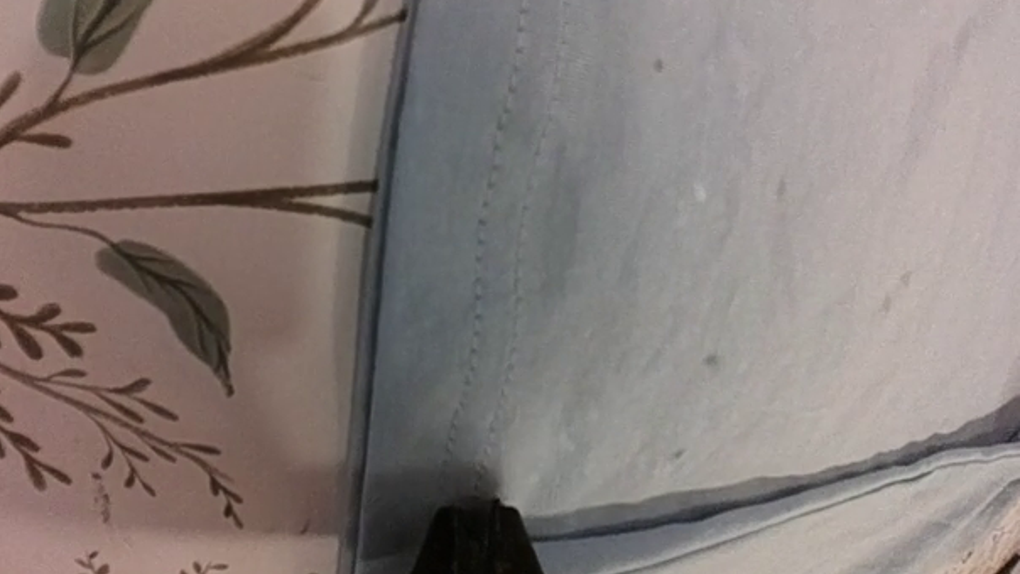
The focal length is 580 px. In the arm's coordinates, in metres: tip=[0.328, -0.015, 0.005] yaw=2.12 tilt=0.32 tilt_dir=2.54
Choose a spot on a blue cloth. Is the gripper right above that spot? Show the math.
Blue cloth: pixel (694, 279)
Where the gripper would land: (469, 513)
Gap right in the picture ≈ 0.041 m
Gap up in the picture ≈ 0.043 m
Picture right, in the arm's axes = (cos(yaw), sin(yaw)) = (cos(2.12), sin(2.12)) = (-0.522, 0.853)
Picture up, in the arm's axes = (-sin(yaw), cos(yaw)) = (-0.853, -0.522)
Move = gap right * picture right + gap up * picture up = 0.041 * (-0.522, 0.853) + 0.043 * (-0.853, -0.522) = (-0.058, 0.013) m
Goal = tip + move = (0.328, -0.015) + (-0.058, 0.013) = (0.270, -0.002) m
Distance to move = sqrt((-0.058)^2 + 0.013^2) = 0.059 m
Lined up (within 0.02 m)? 0.059 >= 0.02, so no
